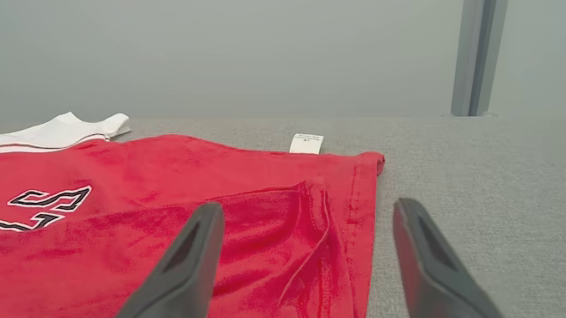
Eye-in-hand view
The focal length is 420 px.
<question>If you measured from the camera, would point (x=457, y=281) or point (x=492, y=221) be closer? Reply in plain English.</question>
<answer>Of the two, point (x=457, y=281) and point (x=492, y=221), the one nearest the camera is point (x=457, y=281).</answer>
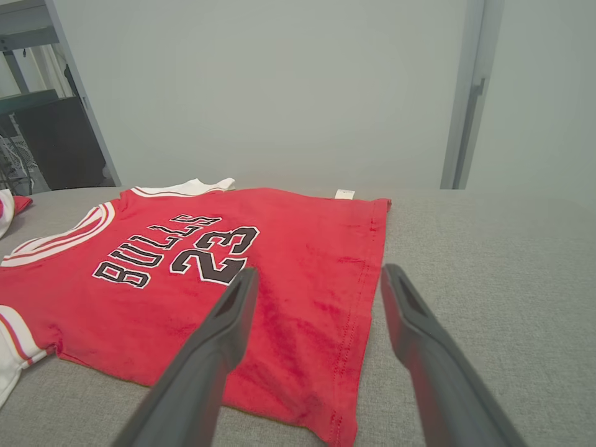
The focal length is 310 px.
<question>If you measured from the camera, would point (x=331, y=316) or point (x=416, y=163) be closer? Reply in plain English.</question>
<answer>Of the two, point (x=331, y=316) and point (x=416, y=163), the one nearest the camera is point (x=331, y=316).</answer>
